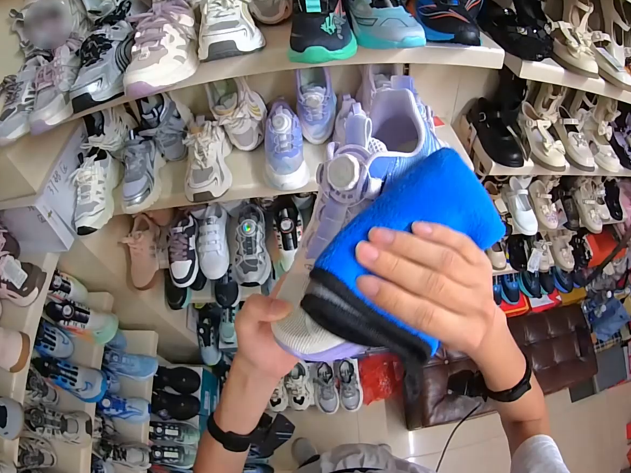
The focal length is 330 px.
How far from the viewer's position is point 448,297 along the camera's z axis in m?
0.201

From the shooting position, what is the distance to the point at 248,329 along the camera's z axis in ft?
0.917

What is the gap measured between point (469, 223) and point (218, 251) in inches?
30.01

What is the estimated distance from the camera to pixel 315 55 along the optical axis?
380 mm

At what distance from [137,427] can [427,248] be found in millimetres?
1181

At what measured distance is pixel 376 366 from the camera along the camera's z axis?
56.47 inches

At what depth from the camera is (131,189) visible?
2.164 ft

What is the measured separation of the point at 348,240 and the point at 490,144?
0.673 metres

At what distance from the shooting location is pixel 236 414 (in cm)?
34.1

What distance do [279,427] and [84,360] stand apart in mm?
717

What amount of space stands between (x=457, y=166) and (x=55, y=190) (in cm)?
79.5

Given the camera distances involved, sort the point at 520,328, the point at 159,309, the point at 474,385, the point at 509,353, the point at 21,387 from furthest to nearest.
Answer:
the point at 520,328
the point at 159,309
the point at 21,387
the point at 474,385
the point at 509,353

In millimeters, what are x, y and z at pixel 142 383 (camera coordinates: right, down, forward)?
(-612, 532, 992)

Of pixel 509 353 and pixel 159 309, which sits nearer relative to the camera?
pixel 509 353

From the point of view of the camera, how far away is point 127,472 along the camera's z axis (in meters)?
0.776

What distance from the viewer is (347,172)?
23.9 centimetres

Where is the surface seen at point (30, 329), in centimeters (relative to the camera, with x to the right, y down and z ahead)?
(-62.0, 20.4, 50.5)

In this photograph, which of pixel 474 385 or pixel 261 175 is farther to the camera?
pixel 261 175

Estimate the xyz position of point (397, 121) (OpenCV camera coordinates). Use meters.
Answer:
(0.076, -0.104, 0.283)

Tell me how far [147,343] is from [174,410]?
0.297 m

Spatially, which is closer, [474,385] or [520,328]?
[474,385]

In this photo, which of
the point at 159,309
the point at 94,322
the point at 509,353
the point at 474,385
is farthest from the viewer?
the point at 159,309

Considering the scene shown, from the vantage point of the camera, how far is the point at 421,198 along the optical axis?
216 millimetres
